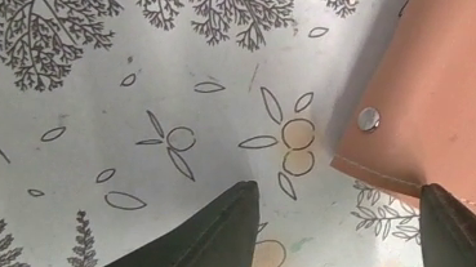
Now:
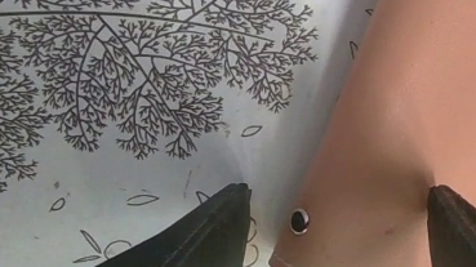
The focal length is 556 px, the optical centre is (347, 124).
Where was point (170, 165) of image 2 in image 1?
[239, 56]
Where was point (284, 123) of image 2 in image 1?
[349, 29]
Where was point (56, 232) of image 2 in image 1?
[123, 109]
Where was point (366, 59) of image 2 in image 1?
out of view
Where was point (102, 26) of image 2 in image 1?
out of view
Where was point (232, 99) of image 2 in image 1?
out of view
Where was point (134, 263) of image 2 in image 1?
on the gripper
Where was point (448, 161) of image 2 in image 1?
out of view
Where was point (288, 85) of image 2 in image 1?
out of view
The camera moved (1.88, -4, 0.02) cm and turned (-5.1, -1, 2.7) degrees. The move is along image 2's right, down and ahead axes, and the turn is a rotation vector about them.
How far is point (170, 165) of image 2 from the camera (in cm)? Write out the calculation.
Same point in image 1: (239, 56)
Lens distortion: small
Corrected for the turn = (239, 56) rotated by (5.1, 1, -2.7) degrees = (243, 10)
Shift in y = 10 - 165 = -155 px
Pixels from centre = 10 - 124 = -114 px
Depth = (focal length * move down - pixels from centre * move ahead) / shift = (556 * (-4) - (-114) * 0.02) / (-155) = (-2224 - (-2.28)) / (-155) = -2221.72 / (-155) = 14.3 cm
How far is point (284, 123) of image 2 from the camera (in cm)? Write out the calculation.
Same point in image 1: (349, 29)
Lens distortion: small
Corrected for the turn = (349, 29) rotated by (5.1, 1, -2.7) degrees = (353, -23)
Shift in y = -23 - 123 = -146 px
Pixels from centre = -23 - 124 = -147 px
Depth = (focal length * move down - pixels from centre * move ahead) / shift = (556 * (-4) - (-147) * 0.02) / (-146) = (-2224 - (-2.94)) / (-146) = -2221.06 / (-146) = 15.2 cm
